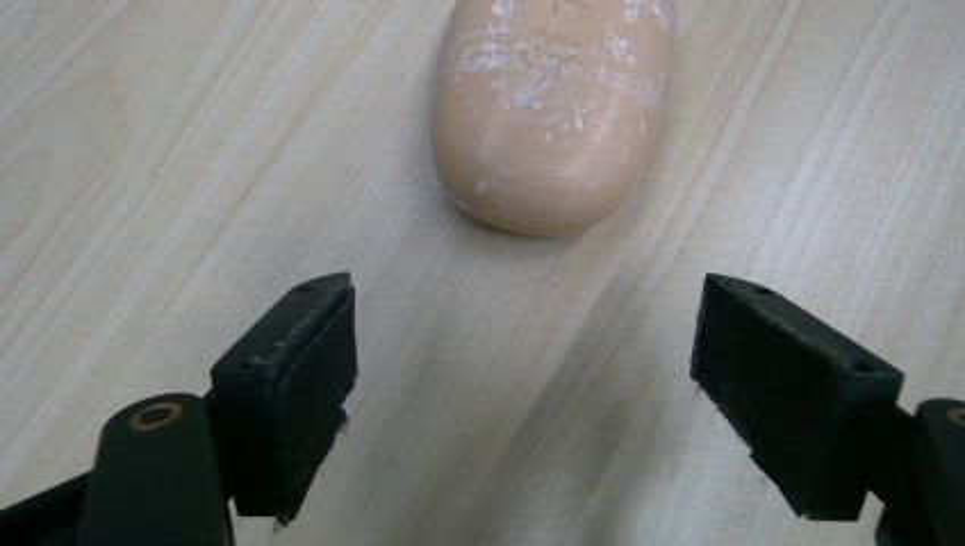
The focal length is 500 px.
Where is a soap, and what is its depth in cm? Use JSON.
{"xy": [554, 71], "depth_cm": 11.5}
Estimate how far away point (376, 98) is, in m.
0.146
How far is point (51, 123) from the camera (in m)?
0.148
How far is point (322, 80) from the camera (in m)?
0.148
